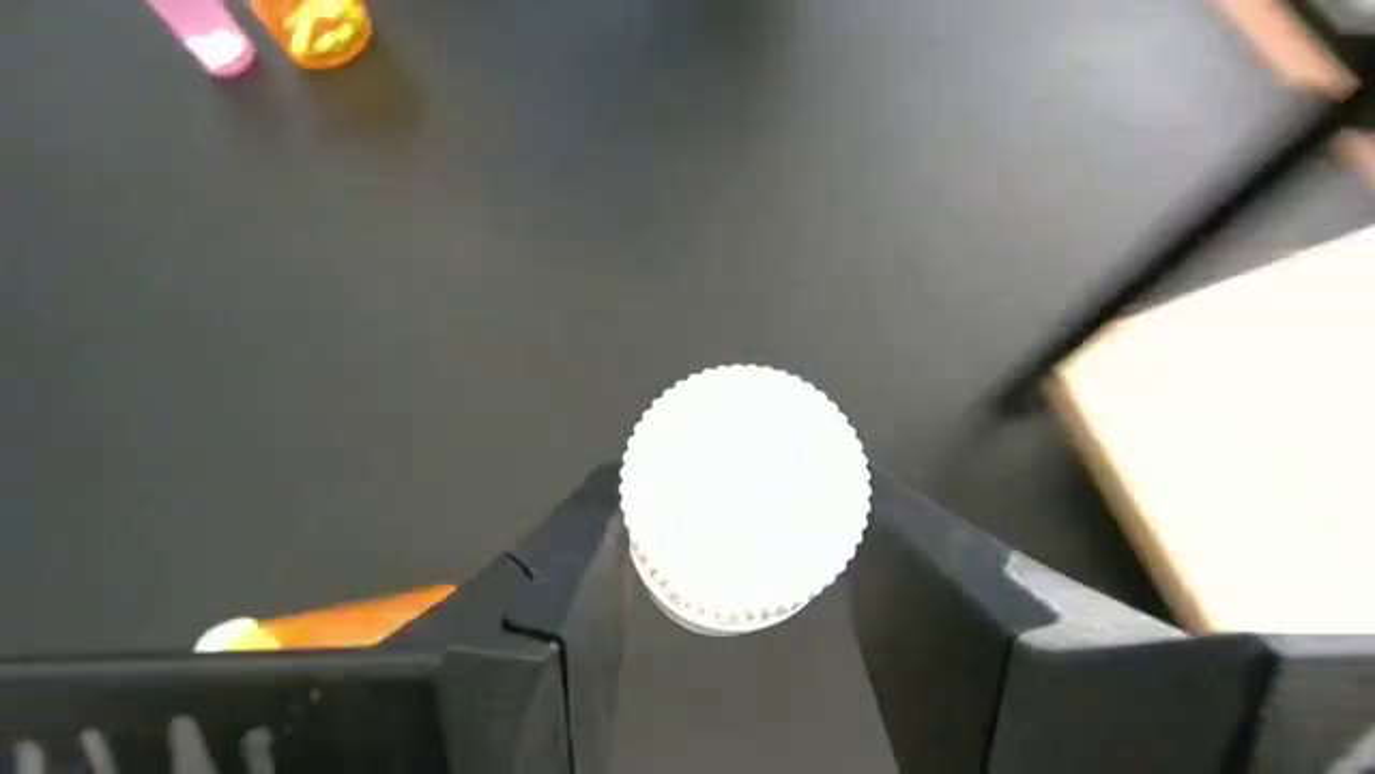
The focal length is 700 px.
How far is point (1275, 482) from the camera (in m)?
0.187
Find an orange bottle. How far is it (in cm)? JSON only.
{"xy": [323, 39], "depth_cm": 30.4}
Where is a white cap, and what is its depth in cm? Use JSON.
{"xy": [742, 465], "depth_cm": 8.8}
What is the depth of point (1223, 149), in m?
0.280
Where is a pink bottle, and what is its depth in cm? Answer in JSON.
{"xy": [207, 31], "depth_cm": 30.0}
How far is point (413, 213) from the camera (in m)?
0.283
